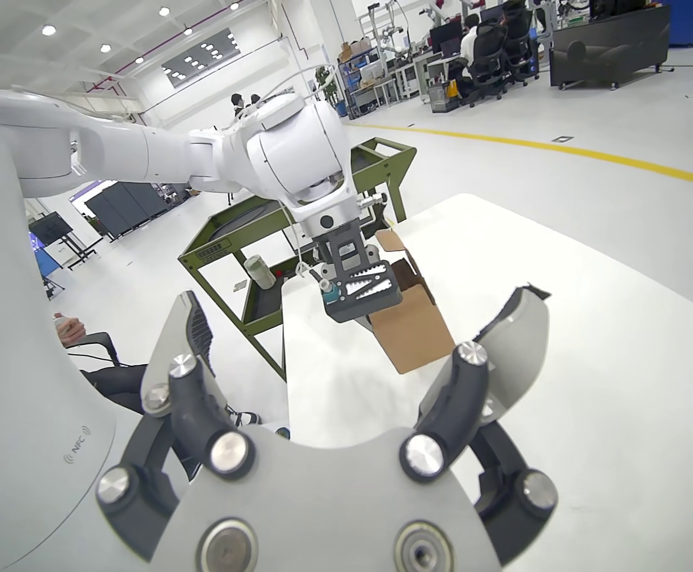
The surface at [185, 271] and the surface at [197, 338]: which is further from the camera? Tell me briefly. That's the surface at [185, 271].
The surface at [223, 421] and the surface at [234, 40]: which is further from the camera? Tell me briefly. That's the surface at [234, 40].
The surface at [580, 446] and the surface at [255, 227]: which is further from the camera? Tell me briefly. That's the surface at [255, 227].
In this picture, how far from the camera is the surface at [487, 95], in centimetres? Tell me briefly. I'd say 361.0 cm.
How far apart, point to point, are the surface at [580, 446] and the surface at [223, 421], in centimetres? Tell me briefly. It comes to 38.2 cm.
